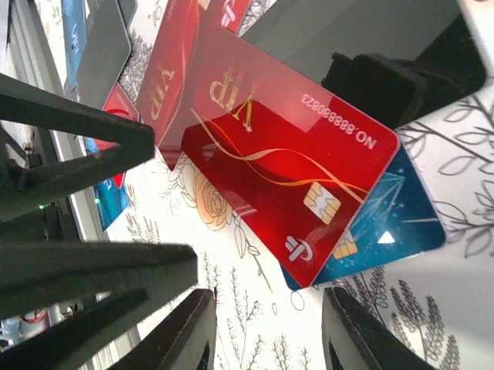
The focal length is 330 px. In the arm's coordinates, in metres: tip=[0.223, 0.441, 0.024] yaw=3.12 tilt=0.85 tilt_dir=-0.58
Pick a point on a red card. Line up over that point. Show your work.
Red card: at (286, 149)
Spot straight below the gripper: (305, 292)
Error right in the picture ≈ -0.005 m
Error up in the picture ≈ 0.045 m
Picture right, in the arm's axes = (cos(yaw), sin(yaw)) = (cos(3.12), sin(3.12)) = (-1.000, 0.022)
Picture up, in the arm's axes = (-sin(yaw), cos(yaw)) = (-0.022, -1.000)
Move = error right × picture right + error up × picture up = -0.005 × (-1.000, 0.022) + 0.045 × (-0.022, -1.000) = (0.004, -0.045) m
New position = tip + move = (0.223, 0.441) + (0.004, -0.045) = (0.227, 0.396) m
Distance to move = √(0.004² + (-0.045)²) = 0.045 m
Already lined up (within 0.02 m)? 0.045 ≥ 0.02, so no
